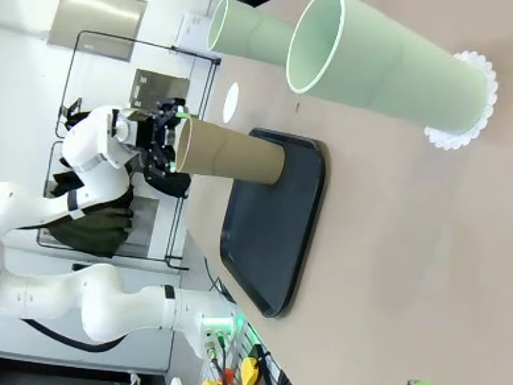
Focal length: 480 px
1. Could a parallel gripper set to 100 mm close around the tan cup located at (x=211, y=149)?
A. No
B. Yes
B
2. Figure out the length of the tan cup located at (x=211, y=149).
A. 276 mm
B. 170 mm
B
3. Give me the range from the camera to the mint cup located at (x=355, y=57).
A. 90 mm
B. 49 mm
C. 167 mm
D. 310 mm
D
